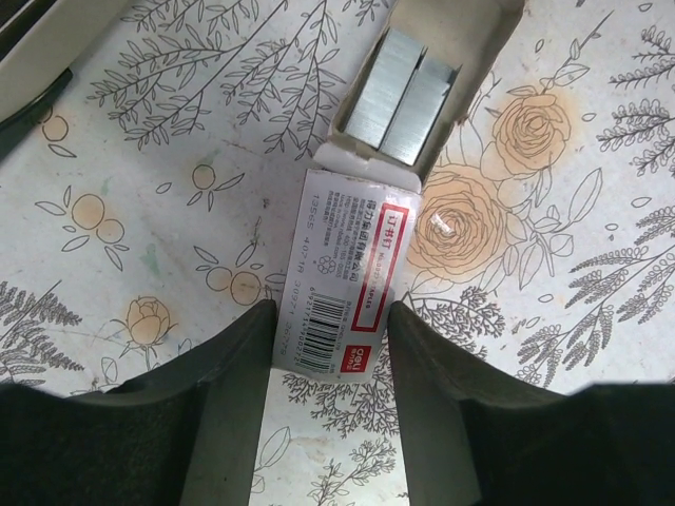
point (265,322) distance from viewpoint (centimeters): 13
dist point (535,115) to point (562,197) (centimeters): 3
point (562,197) z-depth (centimeters): 15
point (362,414) z-depth (centimeters): 16
point (352,241) distance from lens (centimeters): 13
point (535,115) z-depth (centimeters): 14
range to point (205,289) (centimeters): 15
